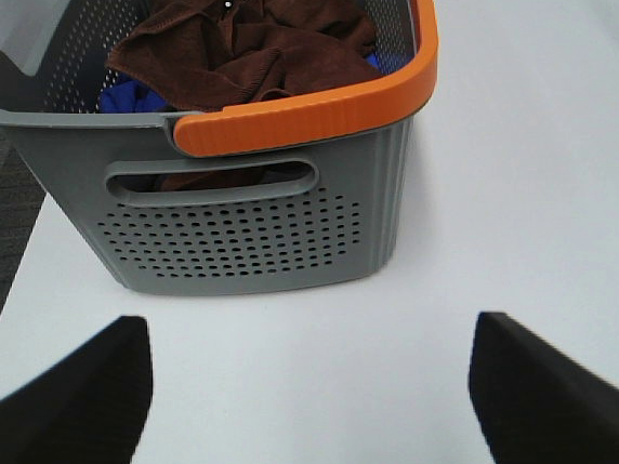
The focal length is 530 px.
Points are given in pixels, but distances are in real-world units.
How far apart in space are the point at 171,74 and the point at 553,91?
1.291ft

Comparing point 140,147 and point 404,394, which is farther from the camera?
point 404,394

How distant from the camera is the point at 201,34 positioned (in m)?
0.40

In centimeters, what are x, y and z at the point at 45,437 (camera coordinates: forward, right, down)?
(7.6, -3.7, 2.8)

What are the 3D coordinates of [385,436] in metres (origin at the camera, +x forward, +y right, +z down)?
(0.350, 0.049, 0.131)

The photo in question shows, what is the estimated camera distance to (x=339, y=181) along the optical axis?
0.32m

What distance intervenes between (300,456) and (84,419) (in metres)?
0.28

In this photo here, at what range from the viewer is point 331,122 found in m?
0.27

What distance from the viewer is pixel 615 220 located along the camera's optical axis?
0.44 m

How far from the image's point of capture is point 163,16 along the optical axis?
0.37 meters

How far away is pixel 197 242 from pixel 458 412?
0.670 ft

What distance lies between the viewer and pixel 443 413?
14.00 inches

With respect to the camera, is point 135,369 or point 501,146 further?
point 501,146

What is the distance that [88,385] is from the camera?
90mm

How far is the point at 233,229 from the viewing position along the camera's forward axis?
346mm

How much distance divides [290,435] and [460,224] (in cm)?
21.8

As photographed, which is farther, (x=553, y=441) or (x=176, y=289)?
(x=176, y=289)
